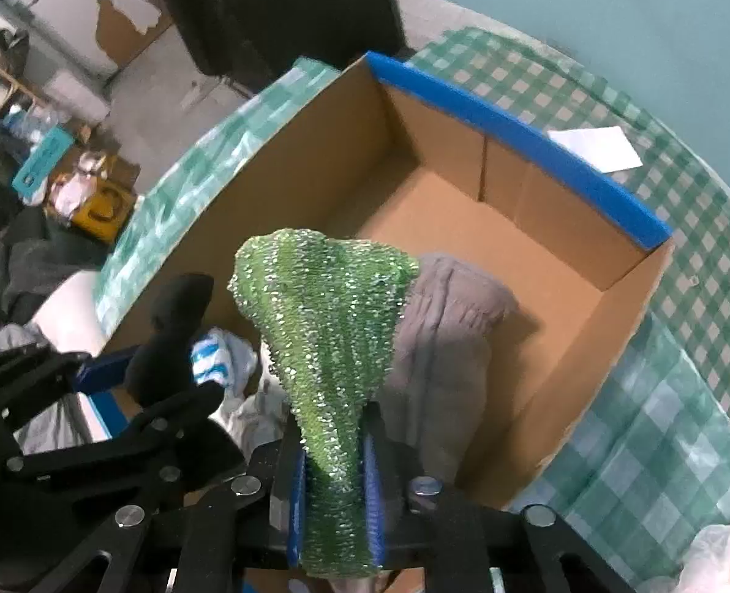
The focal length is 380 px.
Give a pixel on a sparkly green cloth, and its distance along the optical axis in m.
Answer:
(328, 339), 0.096 m

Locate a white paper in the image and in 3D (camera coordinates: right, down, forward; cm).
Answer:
(598, 149), at (47.6, -30.0, 61.9)

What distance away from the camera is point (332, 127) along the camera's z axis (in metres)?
0.248

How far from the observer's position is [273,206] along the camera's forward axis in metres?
0.256

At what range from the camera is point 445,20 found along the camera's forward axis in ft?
2.723

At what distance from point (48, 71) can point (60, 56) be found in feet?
0.601

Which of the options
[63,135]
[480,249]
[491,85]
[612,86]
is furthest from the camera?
[63,135]

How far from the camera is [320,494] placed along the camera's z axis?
0.300ft

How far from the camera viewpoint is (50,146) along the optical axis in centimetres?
113.7

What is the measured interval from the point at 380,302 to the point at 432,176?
0.770 ft

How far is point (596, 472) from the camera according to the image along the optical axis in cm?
21.6

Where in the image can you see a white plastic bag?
[726, 590]

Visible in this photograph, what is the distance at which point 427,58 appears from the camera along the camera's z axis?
762 mm

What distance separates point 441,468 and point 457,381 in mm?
46

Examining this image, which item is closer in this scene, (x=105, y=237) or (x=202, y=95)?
(x=105, y=237)

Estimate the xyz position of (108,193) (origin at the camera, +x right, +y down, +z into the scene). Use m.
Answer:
(-0.993, -0.424, 1.203)

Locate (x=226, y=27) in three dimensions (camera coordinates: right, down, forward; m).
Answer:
(-0.311, -0.654, 0.696)

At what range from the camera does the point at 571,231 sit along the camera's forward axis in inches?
8.80

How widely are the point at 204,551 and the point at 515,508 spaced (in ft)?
0.796

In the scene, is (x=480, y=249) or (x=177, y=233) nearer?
(x=480, y=249)
